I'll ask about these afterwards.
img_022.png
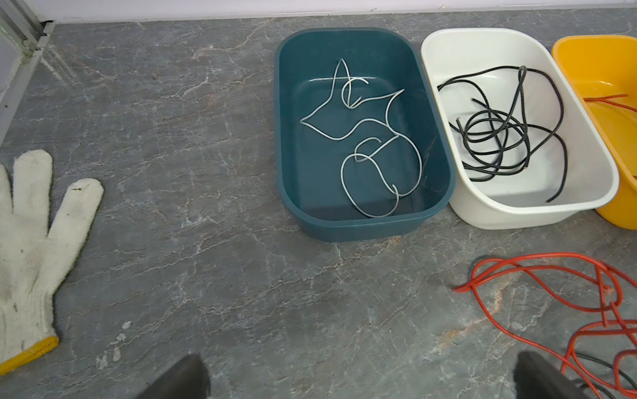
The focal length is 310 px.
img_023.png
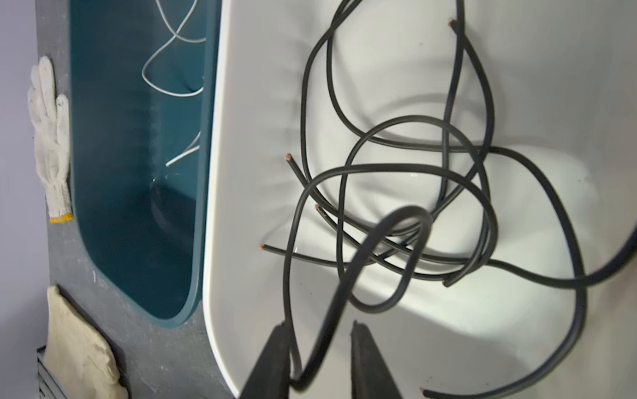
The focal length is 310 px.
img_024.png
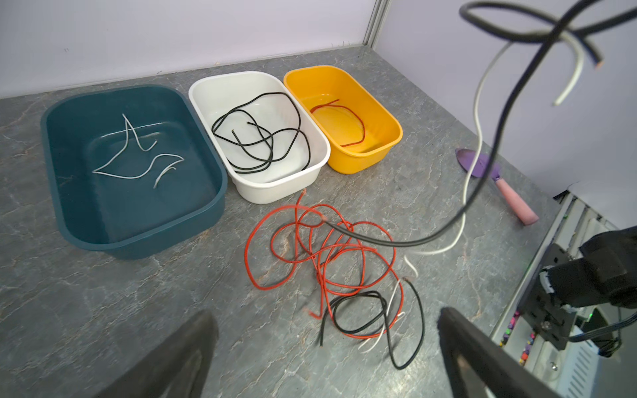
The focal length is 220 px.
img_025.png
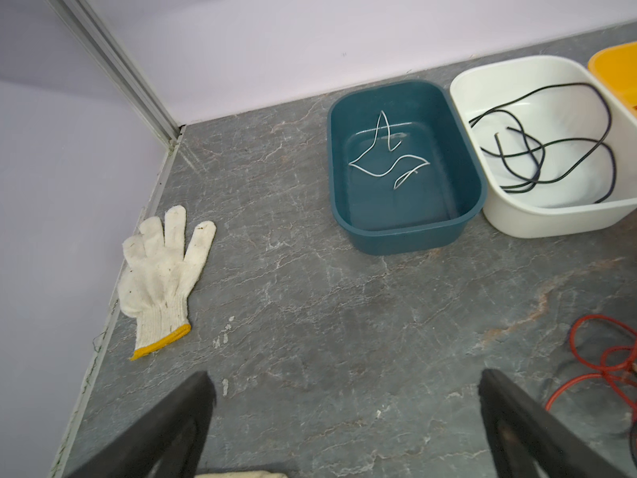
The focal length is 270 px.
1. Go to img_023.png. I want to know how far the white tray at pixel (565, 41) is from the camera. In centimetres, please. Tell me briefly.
Somewhere near 11.5 cm.
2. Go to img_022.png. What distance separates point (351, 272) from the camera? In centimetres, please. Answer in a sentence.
It's about 30.4 cm away.
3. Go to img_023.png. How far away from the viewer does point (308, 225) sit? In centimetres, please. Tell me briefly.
Estimated at 20.1 cm.
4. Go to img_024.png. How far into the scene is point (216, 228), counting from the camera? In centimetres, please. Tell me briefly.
About 32.0 cm.
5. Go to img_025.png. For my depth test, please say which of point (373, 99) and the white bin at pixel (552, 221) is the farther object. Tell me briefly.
Farther: point (373, 99)
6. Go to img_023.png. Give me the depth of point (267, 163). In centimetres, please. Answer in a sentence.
I'd say 17.5 cm.
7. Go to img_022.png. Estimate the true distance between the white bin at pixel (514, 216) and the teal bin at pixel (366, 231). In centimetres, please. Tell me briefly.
Best guess: 13.5 cm.
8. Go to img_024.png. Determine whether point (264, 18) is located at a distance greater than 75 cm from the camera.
no
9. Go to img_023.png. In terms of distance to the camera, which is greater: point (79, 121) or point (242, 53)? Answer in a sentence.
Point (79, 121) is farther.
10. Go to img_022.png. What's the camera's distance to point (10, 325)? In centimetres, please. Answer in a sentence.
It's roughly 29.0 cm from the lens.
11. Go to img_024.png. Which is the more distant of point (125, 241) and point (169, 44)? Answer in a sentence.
The more distant is point (169, 44).
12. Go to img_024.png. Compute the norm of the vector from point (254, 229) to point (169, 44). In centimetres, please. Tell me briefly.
Just about 43.4 cm.
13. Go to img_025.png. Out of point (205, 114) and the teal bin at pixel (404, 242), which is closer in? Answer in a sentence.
It looks like the teal bin at pixel (404, 242) is nearer.
